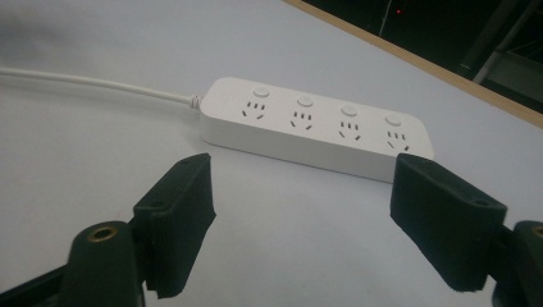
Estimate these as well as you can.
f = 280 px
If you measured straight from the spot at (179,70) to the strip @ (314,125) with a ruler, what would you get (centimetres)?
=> 18.3
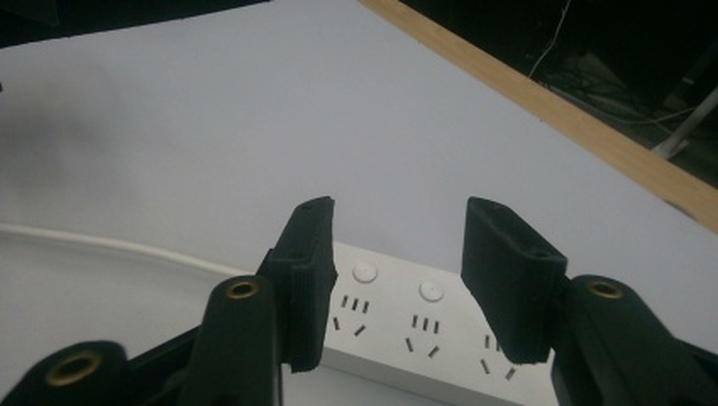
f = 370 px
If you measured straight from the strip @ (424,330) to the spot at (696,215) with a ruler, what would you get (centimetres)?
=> 28.2
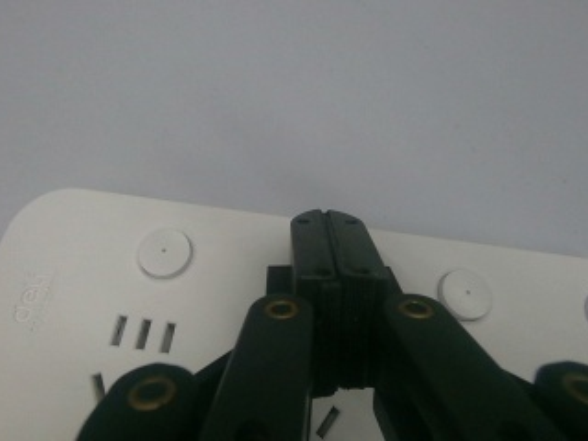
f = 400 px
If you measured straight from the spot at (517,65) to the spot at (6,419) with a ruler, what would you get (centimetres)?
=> 23.2
